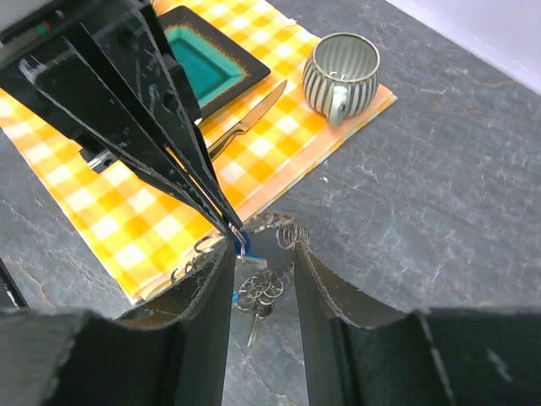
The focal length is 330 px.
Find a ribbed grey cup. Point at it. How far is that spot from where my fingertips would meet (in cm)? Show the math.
Where the fingertips would meet: at (264, 250), depth: about 14.9 cm
Ribbed grey cup: at (331, 78), depth: about 39.3 cm
Ahead = object depth - fingertip depth = 39.3 - 14.9 = 24.4 cm
Right of the fingertips: about 7.7 cm
Down from the fingertips: about -17.1 cm
Straight-line distance = sqrt(ahead^2 + right^2 + down^2) = sqrt(24.4^2 + 7.7^2 + (-17.1)^2) = 30.8 cm
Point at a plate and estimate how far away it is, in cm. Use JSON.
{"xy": [221, 68], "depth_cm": 48.4}
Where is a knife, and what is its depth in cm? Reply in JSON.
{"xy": [258, 112], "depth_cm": 46.1}
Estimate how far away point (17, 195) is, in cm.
40.6
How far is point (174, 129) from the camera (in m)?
0.163
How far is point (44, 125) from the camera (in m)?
0.444
